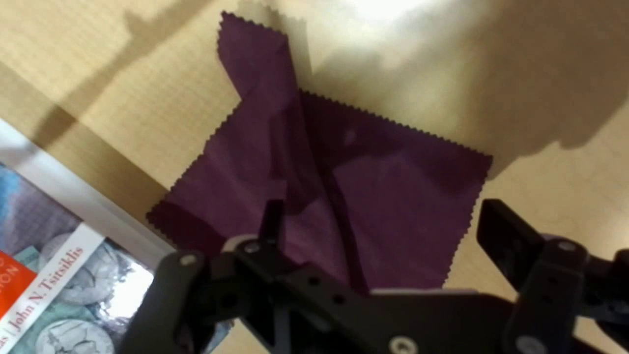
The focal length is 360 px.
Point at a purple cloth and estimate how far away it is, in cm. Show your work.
Pixel: (376, 183)
Opposite edges: (214, 133), (467, 228)
Apparent size = √((467 - 214)² + (228 - 133)²) = 270 px
Real size ≈ 14.2 cm
Distance from the camera = focal length × real size / apparent size = 360 × 14.2 / 270 = 18.9 cm
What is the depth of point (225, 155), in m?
0.18
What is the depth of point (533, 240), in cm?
12.5
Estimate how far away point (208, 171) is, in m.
0.18
